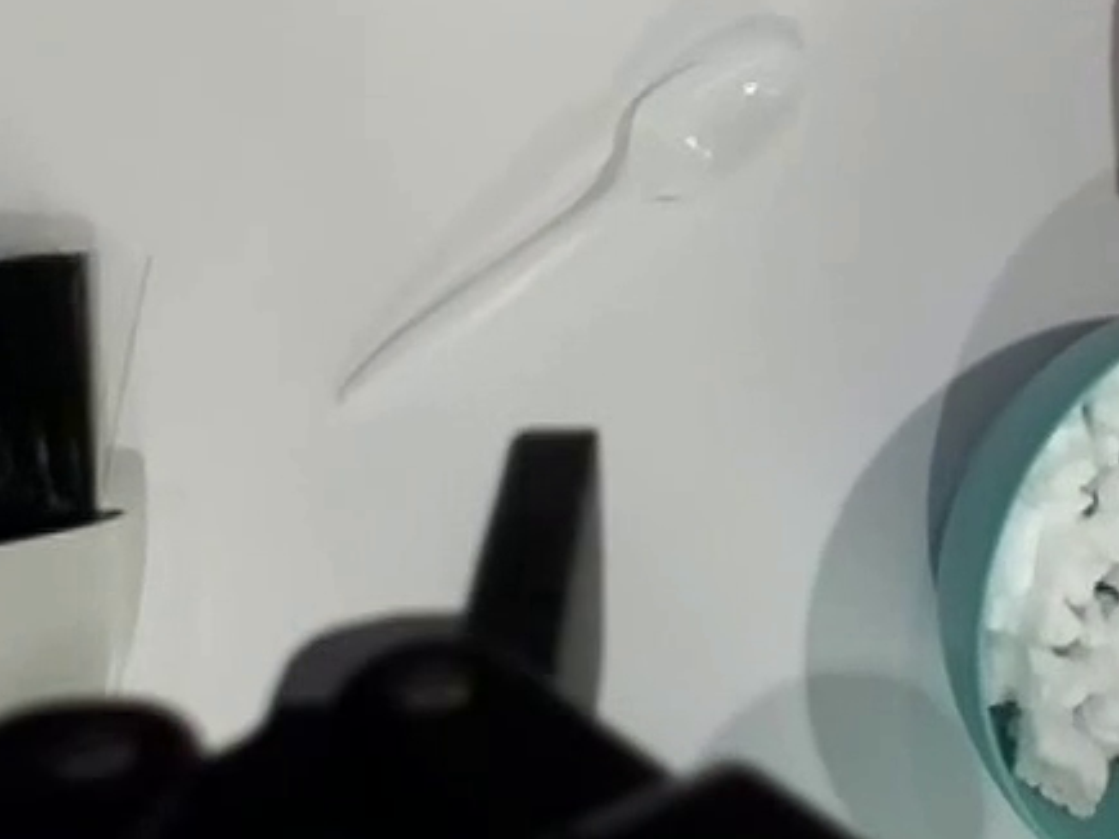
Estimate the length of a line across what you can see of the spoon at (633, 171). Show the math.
True size ~ 15.4 cm
Opposite edges: (338, 400), (800, 43)
Size in the image = sqrt((800 - 338)**2 + (400 - 43)**2) = 584 px
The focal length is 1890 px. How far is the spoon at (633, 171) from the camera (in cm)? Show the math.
Depth = focal length * true size / size in the image = 1890 * 15.4 / 584 = 49.8 cm
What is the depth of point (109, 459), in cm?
45.6
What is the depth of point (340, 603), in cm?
48.3
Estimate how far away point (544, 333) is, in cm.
49.3
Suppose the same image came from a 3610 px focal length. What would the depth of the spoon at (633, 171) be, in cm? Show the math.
Depth = focal length * true size / size in the image = 3610 * 15.4 / 584 = 95.2 cm
